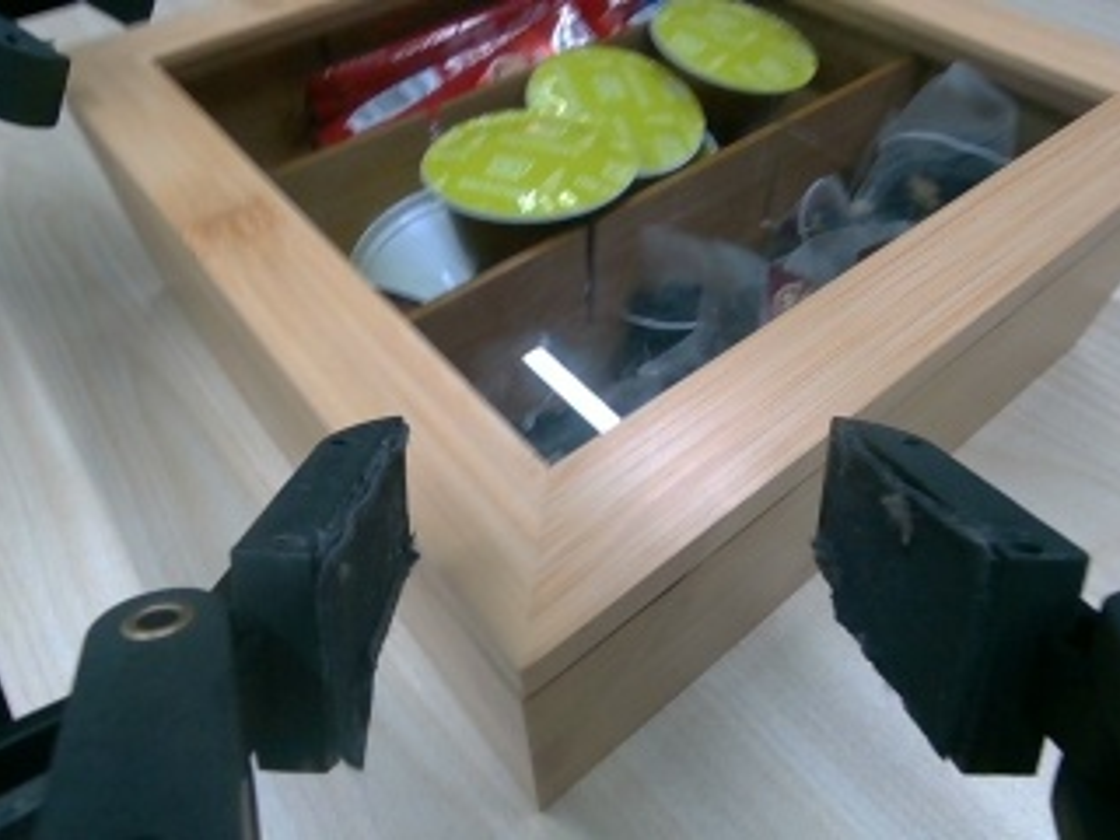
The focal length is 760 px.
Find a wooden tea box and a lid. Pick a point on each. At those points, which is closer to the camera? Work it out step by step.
Wooden tea box: at (614, 554), depth ≈ 11.2 cm
Lid: at (596, 82), depth ≈ 22.4 cm
Depths: 11.2 < 22.4
Closer: wooden tea box
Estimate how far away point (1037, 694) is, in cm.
6.9
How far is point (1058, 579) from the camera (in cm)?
6.5
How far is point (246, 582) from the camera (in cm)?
6.6
